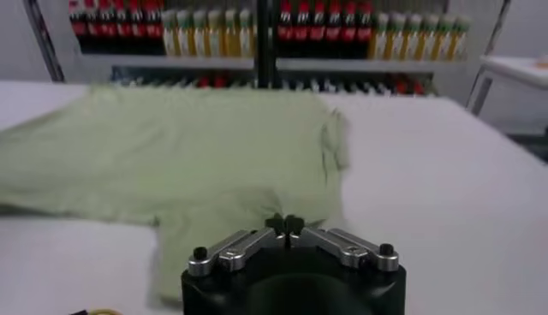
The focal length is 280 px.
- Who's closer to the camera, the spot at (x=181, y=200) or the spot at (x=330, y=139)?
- The spot at (x=181, y=200).
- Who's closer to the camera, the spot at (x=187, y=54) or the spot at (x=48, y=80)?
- The spot at (x=187, y=54).
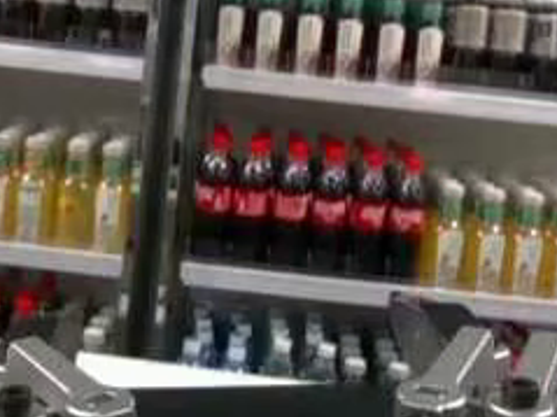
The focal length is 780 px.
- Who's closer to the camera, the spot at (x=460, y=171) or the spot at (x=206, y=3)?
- The spot at (x=206, y=3).
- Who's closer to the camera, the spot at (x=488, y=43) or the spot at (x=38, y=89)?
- The spot at (x=488, y=43).
